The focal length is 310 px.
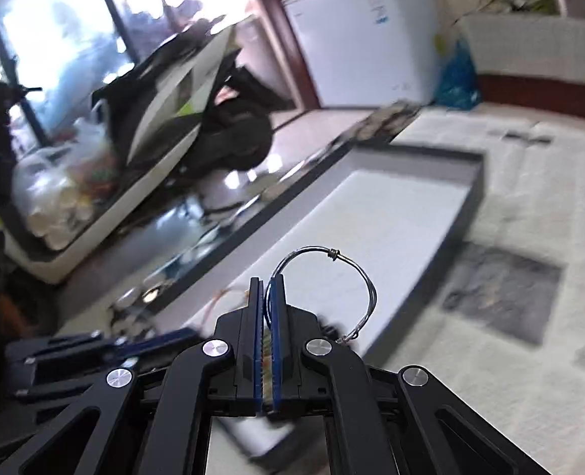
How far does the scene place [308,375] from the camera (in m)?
0.077

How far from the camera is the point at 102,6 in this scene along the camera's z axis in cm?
116.2

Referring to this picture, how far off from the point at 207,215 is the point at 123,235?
422 millimetres

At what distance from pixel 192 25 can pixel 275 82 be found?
1222 millimetres

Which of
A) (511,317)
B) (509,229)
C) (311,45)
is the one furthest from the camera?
(311,45)

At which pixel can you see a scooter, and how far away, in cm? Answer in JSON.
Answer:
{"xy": [178, 100], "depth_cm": 105.6}

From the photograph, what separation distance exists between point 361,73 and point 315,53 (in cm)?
36.7

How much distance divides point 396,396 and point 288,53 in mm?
2282

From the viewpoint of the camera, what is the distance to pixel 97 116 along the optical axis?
3.000 feet

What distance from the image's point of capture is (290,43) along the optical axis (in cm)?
184.9

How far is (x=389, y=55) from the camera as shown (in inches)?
56.11

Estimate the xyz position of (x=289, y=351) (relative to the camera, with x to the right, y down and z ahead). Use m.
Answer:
(-0.001, 0.032, 0.083)

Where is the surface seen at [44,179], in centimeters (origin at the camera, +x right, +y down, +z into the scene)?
(-89.4, -19.1, 84.7)

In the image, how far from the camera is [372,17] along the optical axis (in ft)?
4.294

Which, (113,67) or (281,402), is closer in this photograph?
(281,402)

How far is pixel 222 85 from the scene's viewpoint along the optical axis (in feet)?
3.990

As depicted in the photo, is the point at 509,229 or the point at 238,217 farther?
the point at 238,217

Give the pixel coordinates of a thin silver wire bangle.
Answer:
[345,271]

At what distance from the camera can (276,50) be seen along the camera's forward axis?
198.3 centimetres
